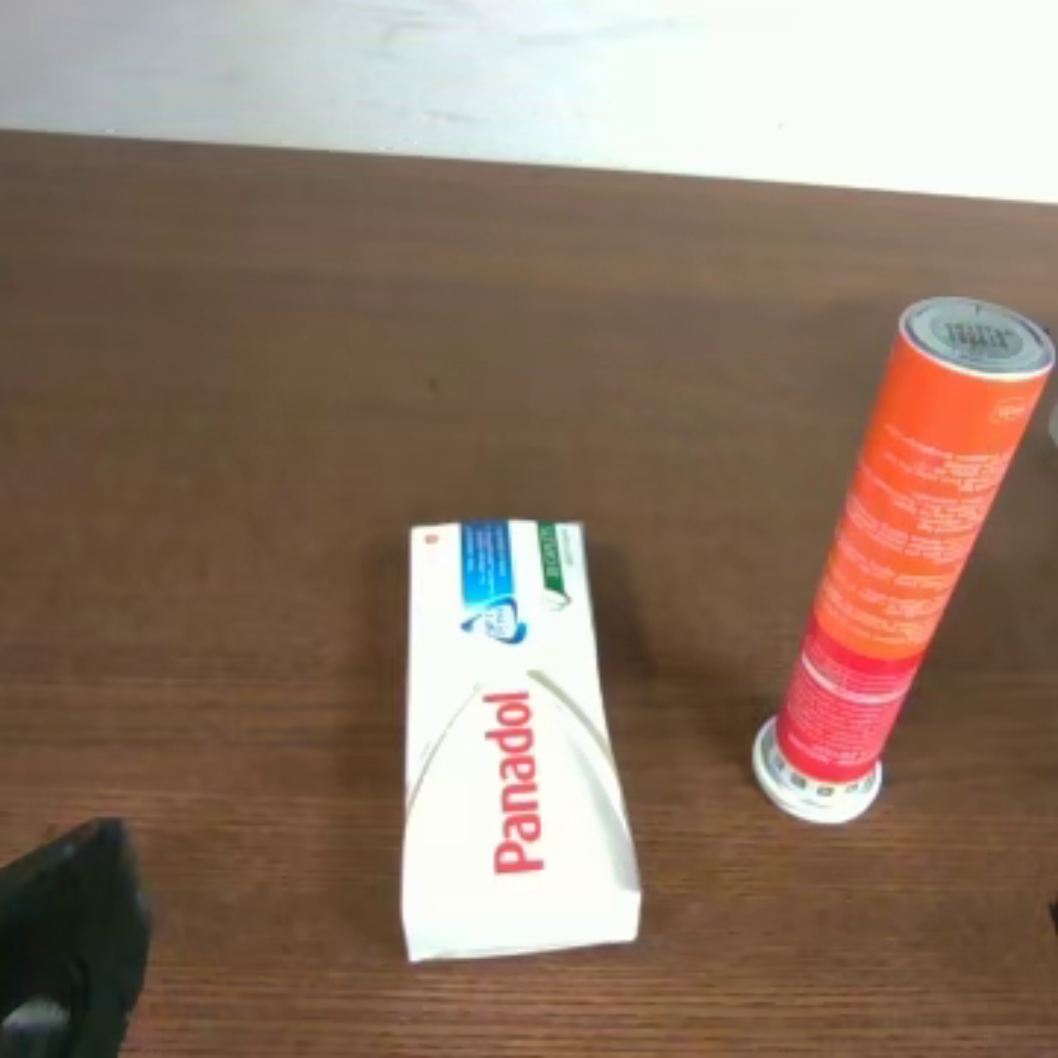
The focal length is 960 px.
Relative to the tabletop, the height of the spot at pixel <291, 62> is 0.05m.
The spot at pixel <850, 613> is 0.07m above the tabletop.
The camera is 0.22m above the tabletop.
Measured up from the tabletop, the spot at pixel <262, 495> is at 0.00m.
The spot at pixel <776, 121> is 0.03m above the tabletop.
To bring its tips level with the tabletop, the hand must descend 0.13m.
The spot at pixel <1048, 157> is 0.03m above the tabletop.
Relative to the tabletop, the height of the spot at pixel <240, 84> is 0.03m.
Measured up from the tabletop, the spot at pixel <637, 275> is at 0.00m.
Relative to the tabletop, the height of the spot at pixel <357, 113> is 0.02m.
